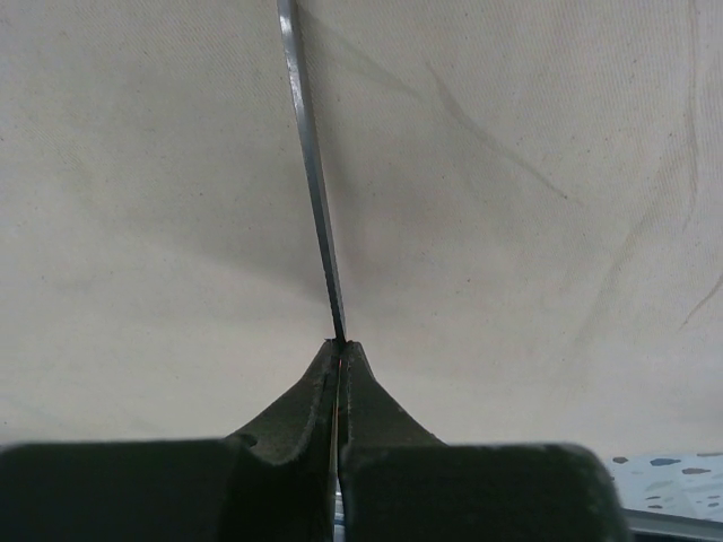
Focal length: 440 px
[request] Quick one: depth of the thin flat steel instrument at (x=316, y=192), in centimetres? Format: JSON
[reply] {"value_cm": 12}
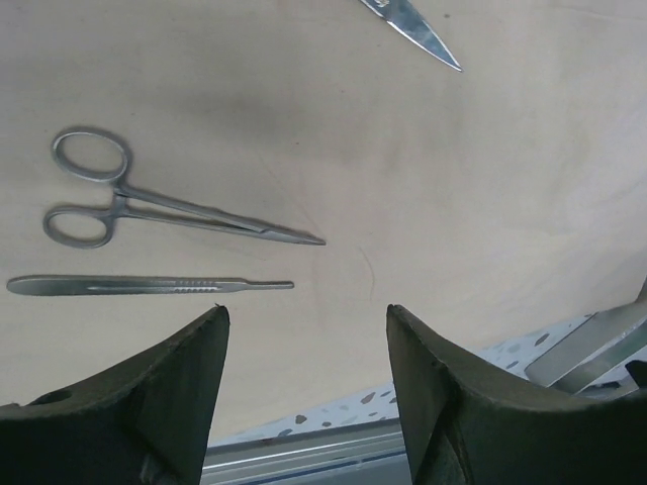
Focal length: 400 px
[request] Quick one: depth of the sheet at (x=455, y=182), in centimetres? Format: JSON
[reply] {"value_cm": 22}
